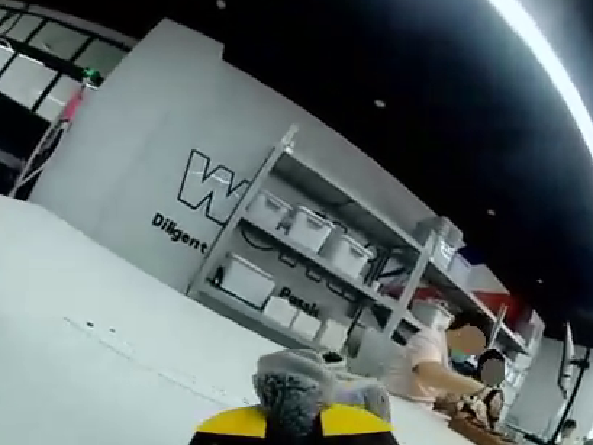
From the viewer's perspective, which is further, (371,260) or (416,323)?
(371,260)

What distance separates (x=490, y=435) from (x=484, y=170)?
2.376m

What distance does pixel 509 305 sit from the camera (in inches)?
162.27

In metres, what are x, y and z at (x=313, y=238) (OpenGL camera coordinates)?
(0.126, -0.115, -2.236)

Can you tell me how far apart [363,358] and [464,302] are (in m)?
2.342

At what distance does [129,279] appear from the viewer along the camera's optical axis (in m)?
0.653

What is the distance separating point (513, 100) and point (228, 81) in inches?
95.96

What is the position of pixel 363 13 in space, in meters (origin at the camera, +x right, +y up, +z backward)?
(0.447, 1.437, -1.701)

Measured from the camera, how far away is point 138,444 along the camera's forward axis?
160 mm

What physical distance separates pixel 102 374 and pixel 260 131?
9.170ft

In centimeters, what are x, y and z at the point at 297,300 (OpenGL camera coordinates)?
(1.5, -74.6, -287.5)

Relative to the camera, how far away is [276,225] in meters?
2.340

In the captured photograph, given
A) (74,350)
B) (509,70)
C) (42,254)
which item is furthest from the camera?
(509,70)

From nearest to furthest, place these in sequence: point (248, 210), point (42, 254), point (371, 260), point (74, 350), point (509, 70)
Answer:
1. point (74, 350)
2. point (42, 254)
3. point (509, 70)
4. point (248, 210)
5. point (371, 260)

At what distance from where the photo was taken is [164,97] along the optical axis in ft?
8.003

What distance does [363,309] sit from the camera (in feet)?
10.136

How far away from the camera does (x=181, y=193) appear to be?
254.8cm

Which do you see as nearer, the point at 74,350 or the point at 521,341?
the point at 74,350

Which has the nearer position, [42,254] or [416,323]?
[42,254]

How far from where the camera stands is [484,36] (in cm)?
137.8

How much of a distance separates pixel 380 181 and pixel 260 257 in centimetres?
153.9

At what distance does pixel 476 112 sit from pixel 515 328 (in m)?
4.151

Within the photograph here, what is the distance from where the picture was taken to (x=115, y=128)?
225.0 centimetres
